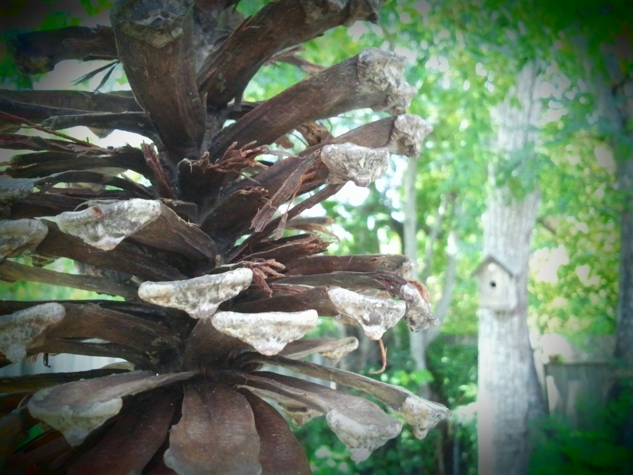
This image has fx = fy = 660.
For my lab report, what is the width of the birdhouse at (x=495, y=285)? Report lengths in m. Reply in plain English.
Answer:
The birdhouse at (x=495, y=285): about 0.16 m.
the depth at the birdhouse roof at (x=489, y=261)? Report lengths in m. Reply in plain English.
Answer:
2.72 m, roughly.
